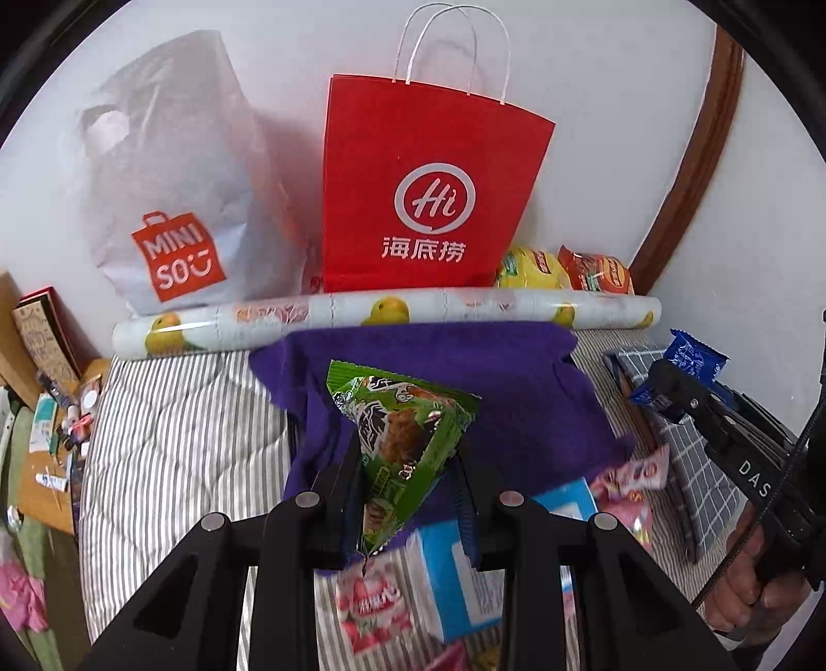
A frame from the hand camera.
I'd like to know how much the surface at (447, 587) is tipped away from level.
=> 5°
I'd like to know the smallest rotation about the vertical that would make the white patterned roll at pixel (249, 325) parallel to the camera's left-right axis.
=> 14°
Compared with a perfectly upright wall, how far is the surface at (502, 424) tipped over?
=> 88°
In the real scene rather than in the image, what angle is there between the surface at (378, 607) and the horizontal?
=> 26°
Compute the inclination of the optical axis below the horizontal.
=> 46°
